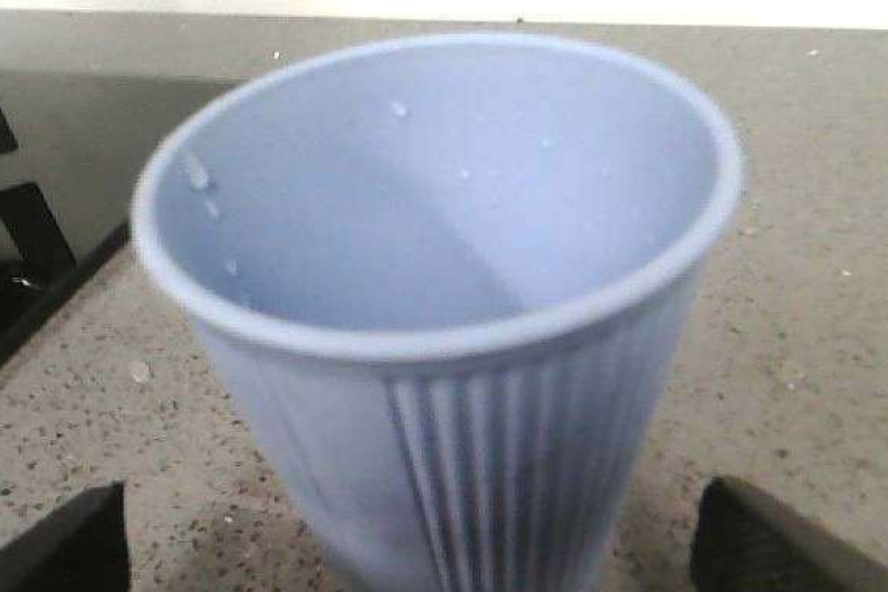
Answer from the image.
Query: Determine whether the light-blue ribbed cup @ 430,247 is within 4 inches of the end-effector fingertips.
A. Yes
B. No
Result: A
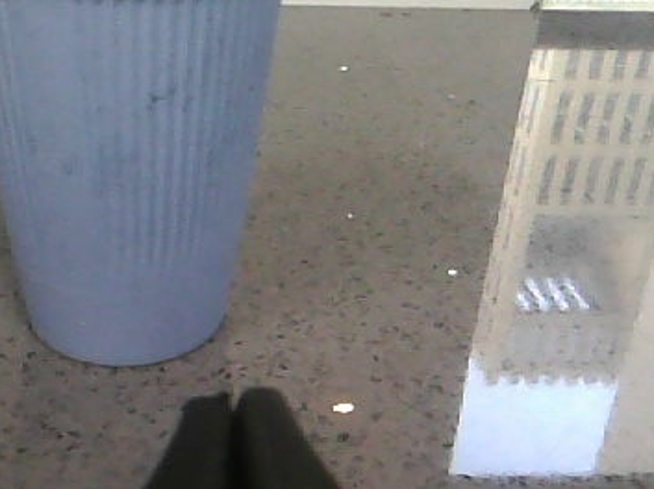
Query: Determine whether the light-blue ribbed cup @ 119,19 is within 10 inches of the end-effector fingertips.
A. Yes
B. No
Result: A
